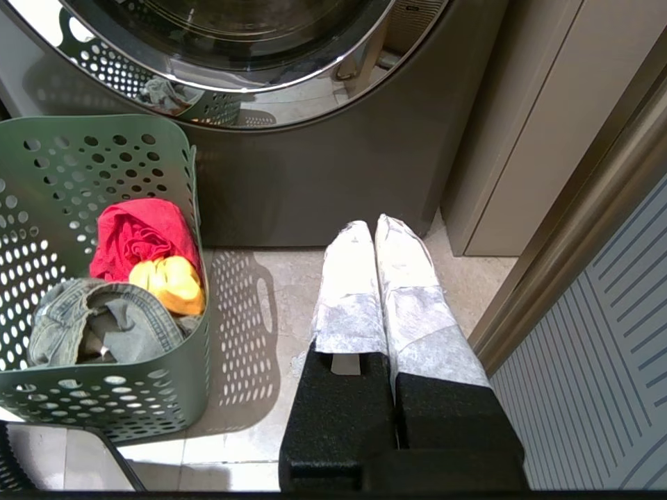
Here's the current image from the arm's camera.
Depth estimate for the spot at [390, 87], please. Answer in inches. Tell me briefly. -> Along the camera's viewing axis, the spot at [390, 87] is 23.1 inches out.
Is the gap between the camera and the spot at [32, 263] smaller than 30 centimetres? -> No
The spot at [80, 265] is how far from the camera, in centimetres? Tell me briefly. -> Relative to the camera, the spot at [80, 265] sits at a depth of 73.6 centimetres.
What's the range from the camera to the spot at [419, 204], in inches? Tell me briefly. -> The spot at [419, 204] sits 30.6 inches from the camera.
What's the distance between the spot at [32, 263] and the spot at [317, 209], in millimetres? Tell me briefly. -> The Euclidean distance from the spot at [32, 263] to the spot at [317, 209] measures 430 millimetres.
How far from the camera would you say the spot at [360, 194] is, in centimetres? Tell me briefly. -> The spot at [360, 194] is at a depth of 74.0 centimetres.
